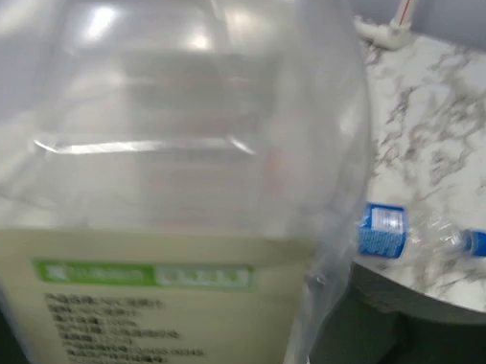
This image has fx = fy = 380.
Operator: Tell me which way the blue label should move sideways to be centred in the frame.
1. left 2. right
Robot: 1
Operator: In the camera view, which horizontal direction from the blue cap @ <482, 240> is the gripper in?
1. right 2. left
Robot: 2
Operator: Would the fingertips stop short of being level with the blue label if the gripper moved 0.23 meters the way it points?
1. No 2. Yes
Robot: 1
